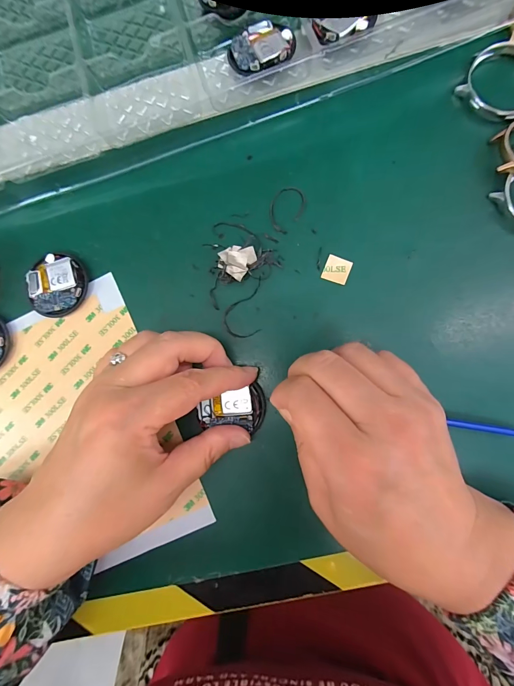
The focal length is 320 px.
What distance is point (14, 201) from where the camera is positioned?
21.8cm

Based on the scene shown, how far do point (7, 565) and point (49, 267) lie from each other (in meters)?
0.16

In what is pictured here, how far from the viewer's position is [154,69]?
22.0 cm

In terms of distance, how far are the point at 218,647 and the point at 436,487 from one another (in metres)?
0.23

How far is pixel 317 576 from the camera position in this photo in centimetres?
18.5

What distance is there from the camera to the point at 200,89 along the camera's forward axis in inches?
8.21

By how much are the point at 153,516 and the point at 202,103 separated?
24.5 centimetres

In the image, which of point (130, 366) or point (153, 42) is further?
point (153, 42)

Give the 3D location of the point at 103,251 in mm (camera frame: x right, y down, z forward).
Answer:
(-103, -61, 213)

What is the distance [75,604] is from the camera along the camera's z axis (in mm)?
174

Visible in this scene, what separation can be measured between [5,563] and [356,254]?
23.8 centimetres

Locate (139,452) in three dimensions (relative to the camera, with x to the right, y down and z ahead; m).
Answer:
(-0.053, 0.050, 0.144)

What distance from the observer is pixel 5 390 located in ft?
0.69

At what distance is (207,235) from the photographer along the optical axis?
0.674 feet

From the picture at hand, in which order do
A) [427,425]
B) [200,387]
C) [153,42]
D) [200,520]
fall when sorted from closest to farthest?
[427,425], [200,387], [200,520], [153,42]

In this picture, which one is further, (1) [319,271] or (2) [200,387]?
(1) [319,271]

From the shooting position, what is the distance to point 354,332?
0.19 meters

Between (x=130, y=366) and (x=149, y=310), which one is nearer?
(x=130, y=366)

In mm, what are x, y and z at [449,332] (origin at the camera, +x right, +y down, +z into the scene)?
(118, -7, 194)

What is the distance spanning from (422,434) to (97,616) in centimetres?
22.5

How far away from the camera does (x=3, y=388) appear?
211mm

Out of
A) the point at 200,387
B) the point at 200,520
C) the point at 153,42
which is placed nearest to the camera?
the point at 200,387

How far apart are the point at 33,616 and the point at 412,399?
0.666 ft
